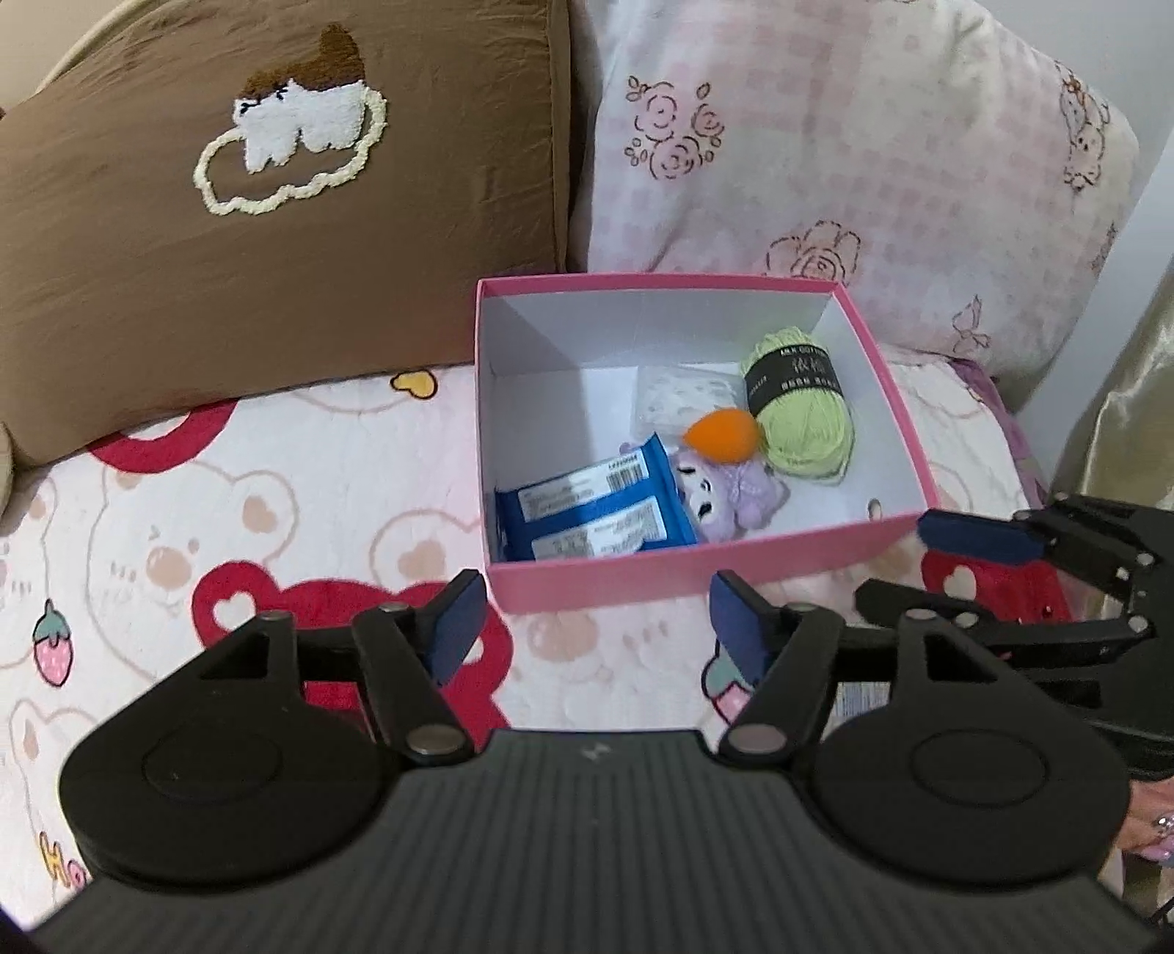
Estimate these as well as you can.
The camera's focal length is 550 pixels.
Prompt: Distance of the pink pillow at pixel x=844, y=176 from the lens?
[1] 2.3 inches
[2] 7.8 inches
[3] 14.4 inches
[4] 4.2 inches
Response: [3]

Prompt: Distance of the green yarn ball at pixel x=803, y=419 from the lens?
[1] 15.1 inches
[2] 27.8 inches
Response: [1]

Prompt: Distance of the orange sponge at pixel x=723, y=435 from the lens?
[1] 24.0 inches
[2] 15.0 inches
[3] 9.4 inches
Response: [2]

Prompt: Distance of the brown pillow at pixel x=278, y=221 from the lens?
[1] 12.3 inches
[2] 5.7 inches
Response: [1]

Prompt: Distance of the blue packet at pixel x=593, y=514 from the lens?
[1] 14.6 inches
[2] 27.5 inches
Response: [1]

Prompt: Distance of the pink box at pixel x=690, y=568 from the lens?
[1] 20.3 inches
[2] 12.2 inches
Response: [2]

